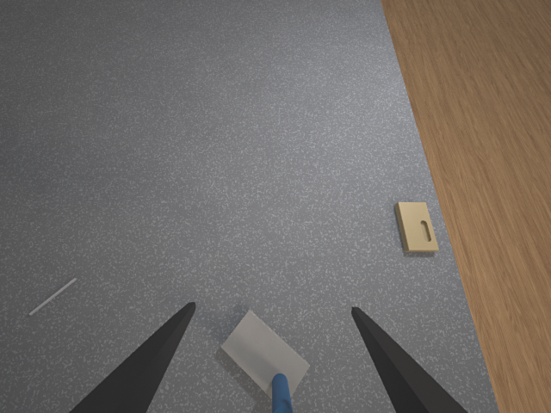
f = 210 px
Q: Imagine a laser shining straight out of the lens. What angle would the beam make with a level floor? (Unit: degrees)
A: 68
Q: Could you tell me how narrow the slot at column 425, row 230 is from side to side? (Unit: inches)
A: 0.3
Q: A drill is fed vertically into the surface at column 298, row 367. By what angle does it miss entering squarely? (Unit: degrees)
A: 0
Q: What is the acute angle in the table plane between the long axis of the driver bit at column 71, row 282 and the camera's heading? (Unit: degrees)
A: 43
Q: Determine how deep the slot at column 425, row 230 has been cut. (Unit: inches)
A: 0.2
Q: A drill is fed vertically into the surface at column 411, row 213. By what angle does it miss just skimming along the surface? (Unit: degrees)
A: 90
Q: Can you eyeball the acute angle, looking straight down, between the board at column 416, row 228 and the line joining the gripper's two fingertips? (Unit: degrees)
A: 89
